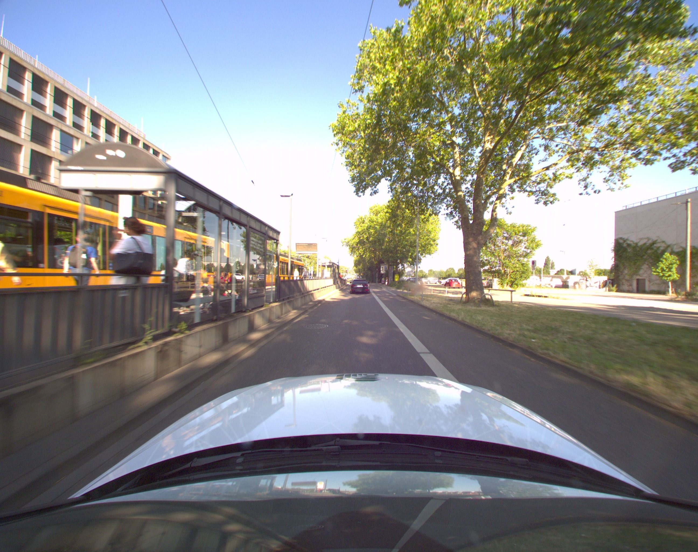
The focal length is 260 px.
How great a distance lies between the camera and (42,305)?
2.42 m

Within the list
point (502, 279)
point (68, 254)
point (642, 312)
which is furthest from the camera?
point (502, 279)

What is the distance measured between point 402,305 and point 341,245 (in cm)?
4519

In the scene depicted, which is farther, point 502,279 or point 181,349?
point 502,279

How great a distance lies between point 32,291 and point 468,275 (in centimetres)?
1480

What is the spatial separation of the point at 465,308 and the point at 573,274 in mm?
50223

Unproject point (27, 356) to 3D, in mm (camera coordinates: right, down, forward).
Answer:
(-2887, 722, 2313)

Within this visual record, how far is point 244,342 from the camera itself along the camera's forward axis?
568 cm

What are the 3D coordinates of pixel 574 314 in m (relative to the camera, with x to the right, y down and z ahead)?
(8.15, 1.45, 9.65)

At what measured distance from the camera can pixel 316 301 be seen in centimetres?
1516

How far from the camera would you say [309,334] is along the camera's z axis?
6.82 meters

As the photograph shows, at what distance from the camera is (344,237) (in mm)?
58196

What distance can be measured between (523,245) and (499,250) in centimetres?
430

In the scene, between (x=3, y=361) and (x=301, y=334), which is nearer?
(x=3, y=361)

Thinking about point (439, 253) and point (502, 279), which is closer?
point (502, 279)

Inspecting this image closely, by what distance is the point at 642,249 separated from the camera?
4309 centimetres

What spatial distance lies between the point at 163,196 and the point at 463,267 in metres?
13.7

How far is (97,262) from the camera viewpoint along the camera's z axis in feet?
20.2

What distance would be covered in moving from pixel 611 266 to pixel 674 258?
13293 mm

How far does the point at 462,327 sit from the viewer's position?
307 inches

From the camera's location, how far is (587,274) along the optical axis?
4615 cm

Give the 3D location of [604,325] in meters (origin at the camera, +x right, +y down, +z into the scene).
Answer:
(6.95, 1.41, 7.23)

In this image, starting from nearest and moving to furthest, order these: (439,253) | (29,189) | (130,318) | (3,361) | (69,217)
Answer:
(3,361) < (130,318) < (29,189) < (69,217) < (439,253)
